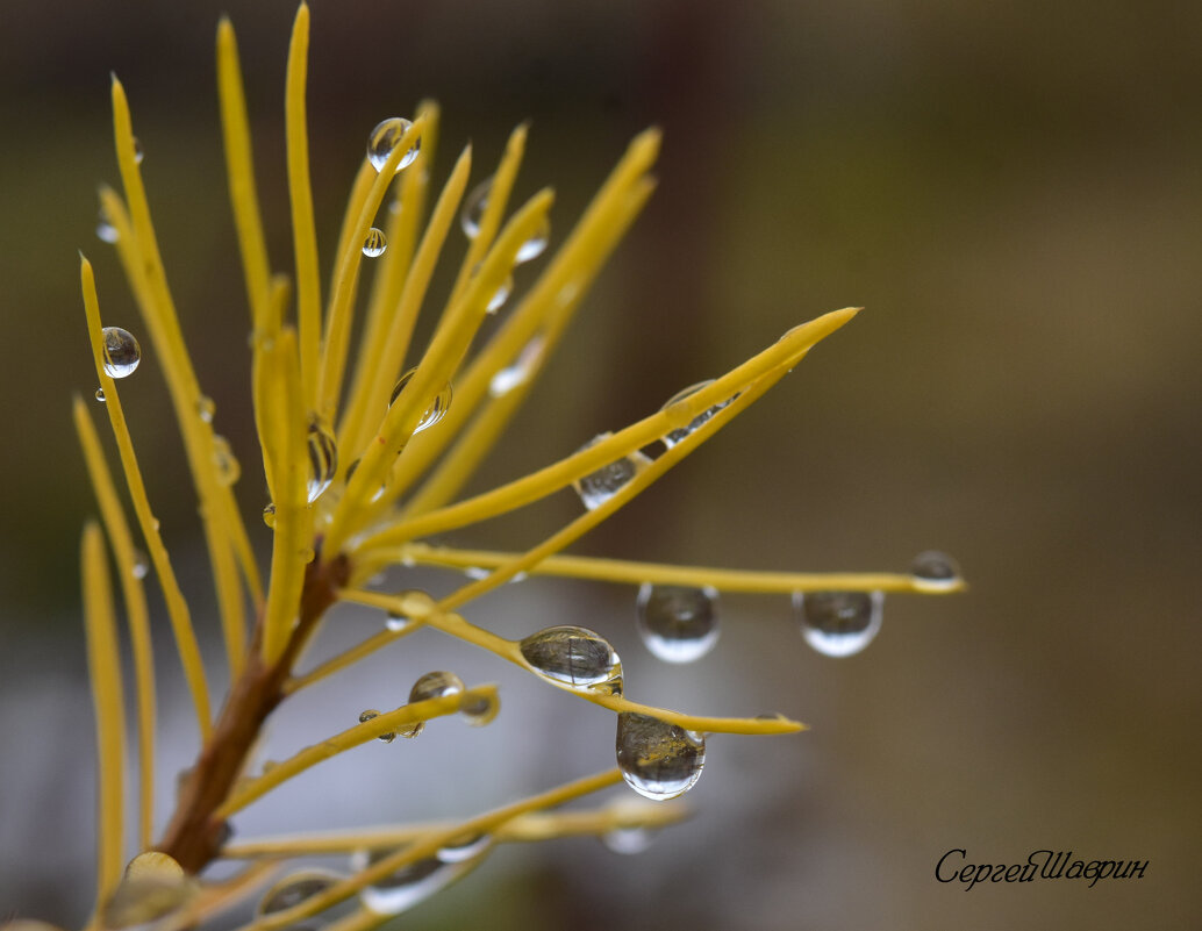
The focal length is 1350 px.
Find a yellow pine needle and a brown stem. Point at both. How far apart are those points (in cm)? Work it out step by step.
Yellow pine needle: pixel (188, 403), depth ~ 5.4 cm
Brown stem: pixel (243, 727), depth ~ 5.5 cm
Difference in the image plane ~ 1.3 cm
Depth difference = 5.5 - 5.4 = 0.1 cm
Distance = sqrt(difference in the image plane**2 + depth difference**2) = sqrt(1.3**2 + 0.1**2) = 1.3 cm
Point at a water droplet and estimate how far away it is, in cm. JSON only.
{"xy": [408, 881], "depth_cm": 5.8}
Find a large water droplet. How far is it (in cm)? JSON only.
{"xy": [571, 656], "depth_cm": 5.0}
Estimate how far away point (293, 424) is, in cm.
4.4
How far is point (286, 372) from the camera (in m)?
0.042
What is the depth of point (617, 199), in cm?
5.1
